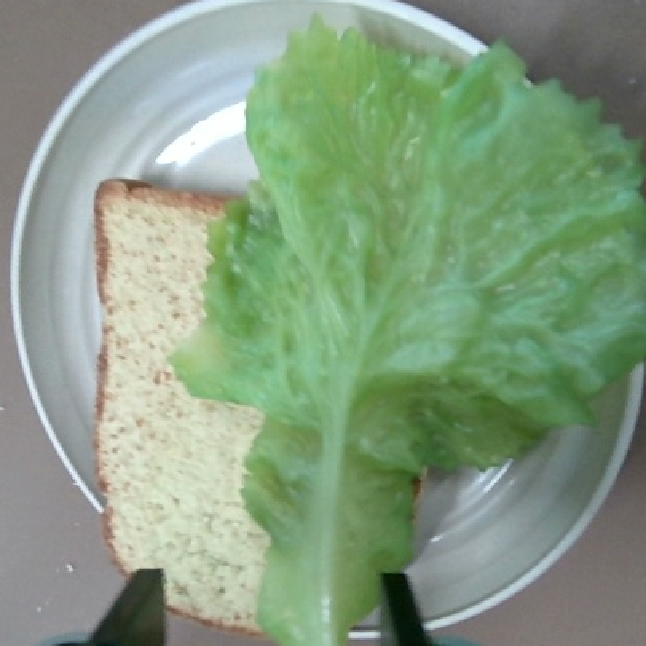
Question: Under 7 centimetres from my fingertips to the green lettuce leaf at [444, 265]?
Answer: No

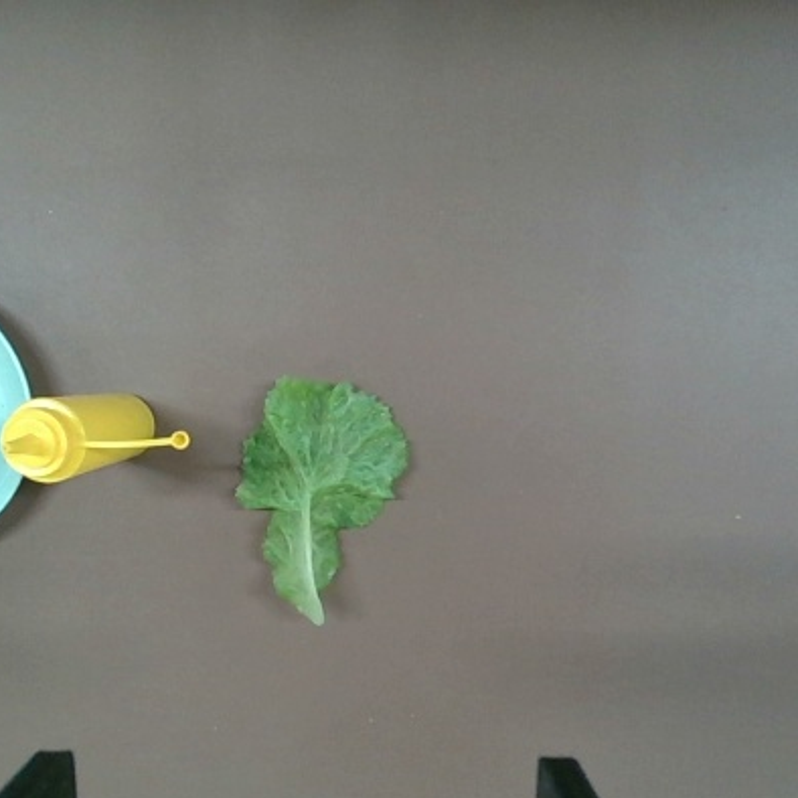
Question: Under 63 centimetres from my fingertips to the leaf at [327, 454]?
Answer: Yes

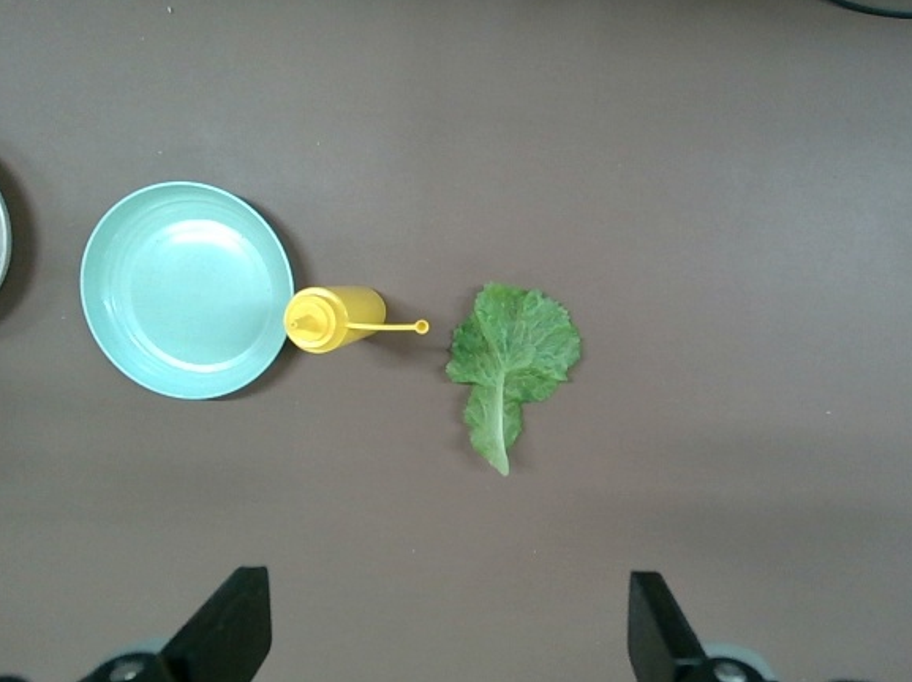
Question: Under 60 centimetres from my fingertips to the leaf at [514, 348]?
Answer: Yes

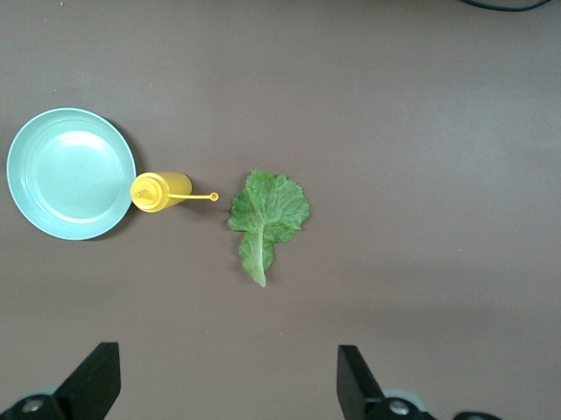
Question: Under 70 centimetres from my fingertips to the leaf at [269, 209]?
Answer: Yes

